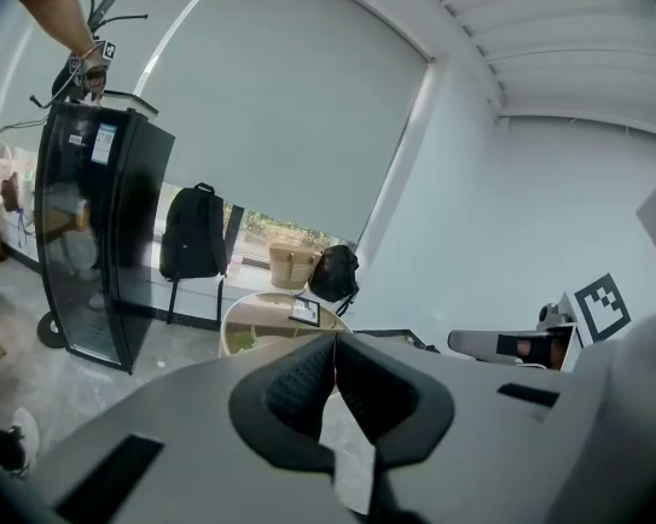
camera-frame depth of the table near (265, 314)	85.6 cm
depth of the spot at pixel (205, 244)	94.8 cm
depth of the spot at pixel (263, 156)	101.9 cm
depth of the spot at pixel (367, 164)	129.3 cm
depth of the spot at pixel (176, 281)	84.3 cm
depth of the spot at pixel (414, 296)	179.5 cm
